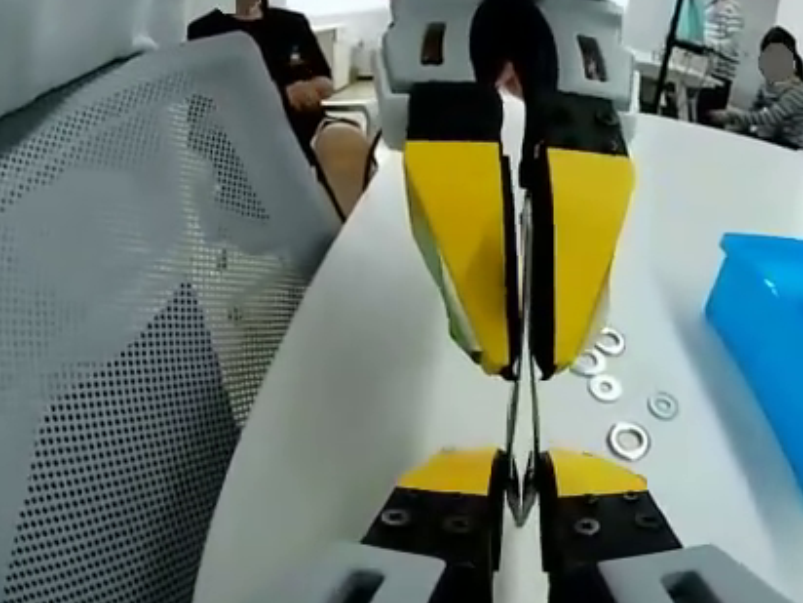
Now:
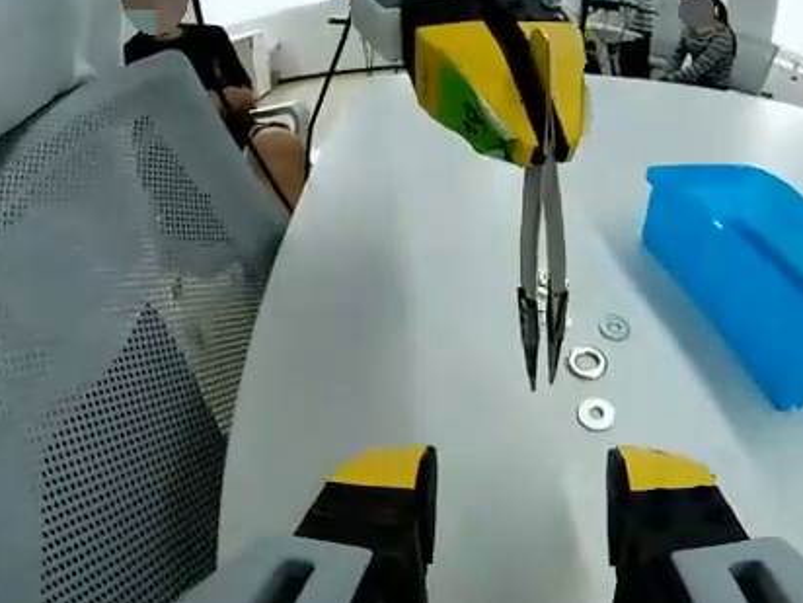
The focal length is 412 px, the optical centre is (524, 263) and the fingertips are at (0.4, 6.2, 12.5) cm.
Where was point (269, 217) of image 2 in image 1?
[321, 218]
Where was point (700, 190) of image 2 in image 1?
[774, 265]
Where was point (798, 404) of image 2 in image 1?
out of view
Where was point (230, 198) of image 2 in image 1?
[283, 191]
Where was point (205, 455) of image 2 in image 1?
[213, 446]
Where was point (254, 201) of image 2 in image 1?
[307, 200]
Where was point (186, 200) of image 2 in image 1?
[236, 186]
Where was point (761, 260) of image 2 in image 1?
out of view
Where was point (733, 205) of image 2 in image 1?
out of view
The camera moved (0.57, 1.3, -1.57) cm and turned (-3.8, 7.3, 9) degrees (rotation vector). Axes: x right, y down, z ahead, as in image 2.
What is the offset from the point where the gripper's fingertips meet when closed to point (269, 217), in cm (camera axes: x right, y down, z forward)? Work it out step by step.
Same point in image 1: (321, 218)
Lens distortion: too large to triangulate
Estimated depth ≈ 25.9 cm
Right of the camera ≈ -18.6 cm
Down from the camera ≈ -3.3 cm
From the fingertips = (right, down, depth) − fingertips = (-18.6, -3.3, 25.9) − (0.4, 6.2, 12.5) = (-19.0, -9.5, 13.4) cm
Between the fingers? no
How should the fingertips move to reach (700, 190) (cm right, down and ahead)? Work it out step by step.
Same point in image 1: (774, 265)
Lens distortion: too large to triangulate
Estimated depth ≈ 27.0 cm
Right of the camera ≈ 12.4 cm
Down from the camera ≈ -5.2 cm
From the fingertips = (right, down, depth) − fingertips = (12.4, -5.2, 27.0) − (0.4, 6.2, 12.5) = (12.0, -11.4, 14.5) cm
Between the fingers? no
